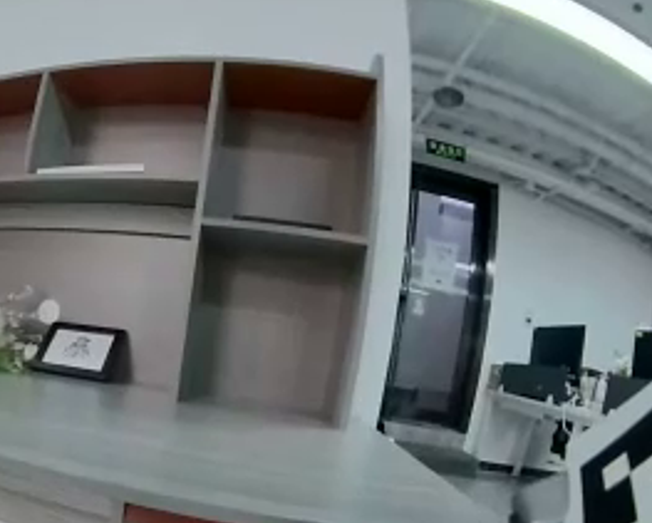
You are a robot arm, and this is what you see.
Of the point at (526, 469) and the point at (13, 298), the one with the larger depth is the point at (526, 469).
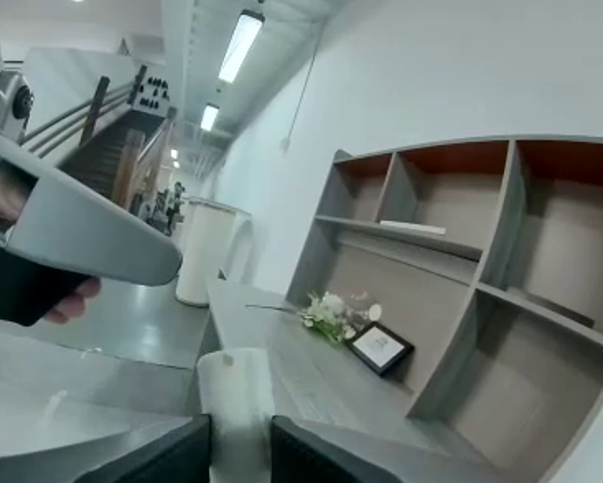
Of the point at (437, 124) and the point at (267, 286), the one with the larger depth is the point at (267, 286).
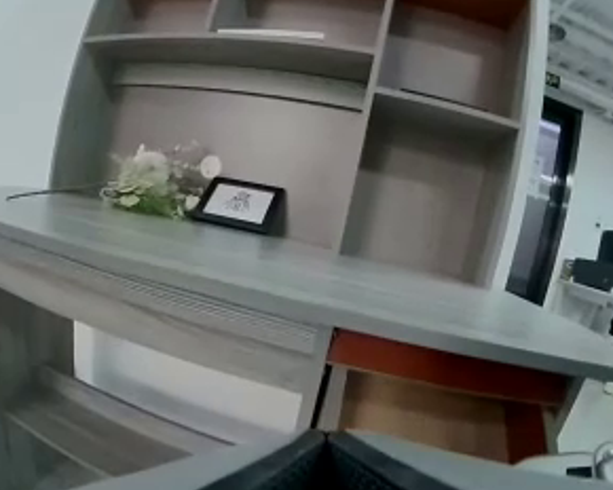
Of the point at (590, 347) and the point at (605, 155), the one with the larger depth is the point at (605, 155).
